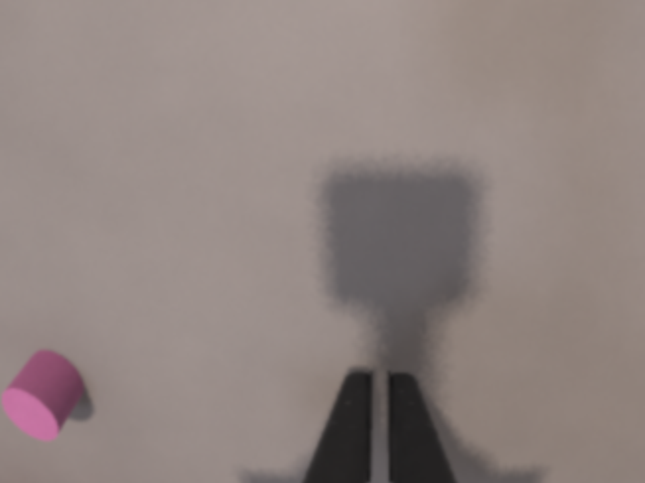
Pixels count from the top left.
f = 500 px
How far away does the cap at pixel (44, 395) sit from the point where this was shot in m?
Close to 0.113 m.
I'd like to know which is nearer the camera: the surface at (468, 265) or the surface at (448, 452).
It's the surface at (468, 265).
what depth is the surface at (174, 26) at
Measure in m.
Roughly 0.088 m.
What distance is the surface at (618, 361) from the camera at in m?
The surface at (618, 361) sits about 0.112 m away.
Which sits further from the lens, the surface at (466, 411) or the surface at (596, 269)?
The surface at (466, 411) is farther.
Depth reading at the surface at (618, 349) in m?
Estimated at 0.111 m.
What's the straight distance from the cap at pixel (44, 395) over to the surface at (468, 265) in m?
0.111 m or so.
